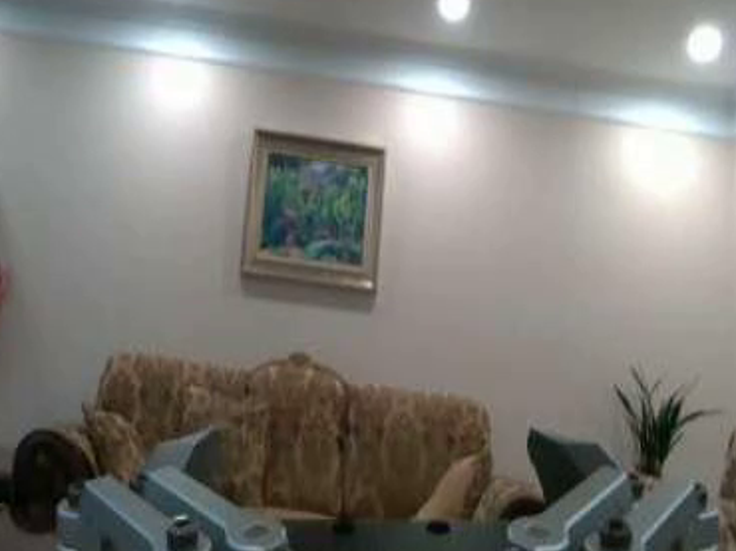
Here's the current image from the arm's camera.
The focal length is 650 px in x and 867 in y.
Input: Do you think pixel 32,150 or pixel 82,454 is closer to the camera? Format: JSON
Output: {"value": "pixel 82,454"}
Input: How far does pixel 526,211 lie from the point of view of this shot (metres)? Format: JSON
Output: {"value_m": 3.89}
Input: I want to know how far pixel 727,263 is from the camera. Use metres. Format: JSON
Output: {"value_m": 3.97}
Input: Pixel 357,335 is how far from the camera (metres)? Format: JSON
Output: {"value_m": 3.71}
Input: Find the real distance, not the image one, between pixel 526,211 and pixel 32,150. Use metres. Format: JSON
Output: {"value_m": 2.93}
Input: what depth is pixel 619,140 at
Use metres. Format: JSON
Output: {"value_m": 4.01}
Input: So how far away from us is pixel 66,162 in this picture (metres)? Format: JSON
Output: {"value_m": 3.65}
